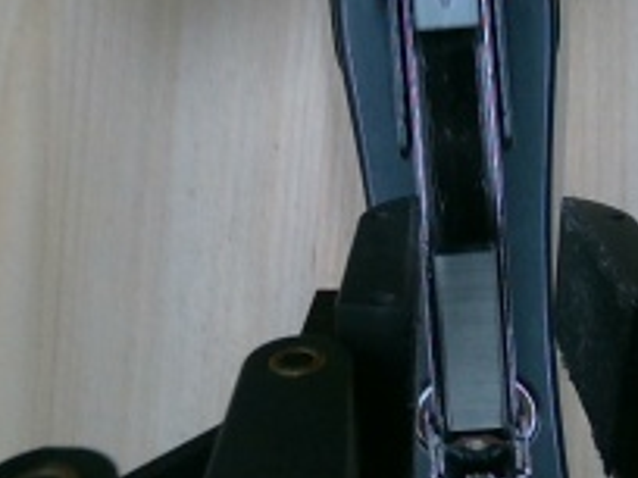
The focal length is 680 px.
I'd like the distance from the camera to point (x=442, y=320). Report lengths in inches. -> 5.0 in
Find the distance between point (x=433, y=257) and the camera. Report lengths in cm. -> 12.6 cm
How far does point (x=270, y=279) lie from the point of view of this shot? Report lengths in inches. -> 7.0 in
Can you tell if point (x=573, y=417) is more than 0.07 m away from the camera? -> yep
